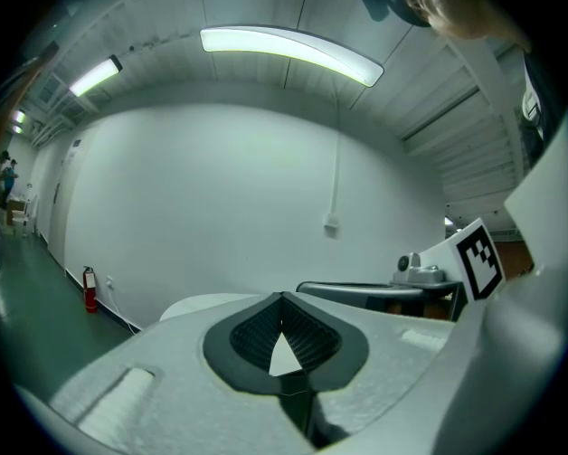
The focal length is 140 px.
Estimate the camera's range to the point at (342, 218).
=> roughly 1001 mm
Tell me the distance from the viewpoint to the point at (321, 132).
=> roughly 1040 mm
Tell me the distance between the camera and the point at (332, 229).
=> roughly 979 mm
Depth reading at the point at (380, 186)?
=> roughly 1091 mm
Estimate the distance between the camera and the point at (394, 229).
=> roughly 1087 mm
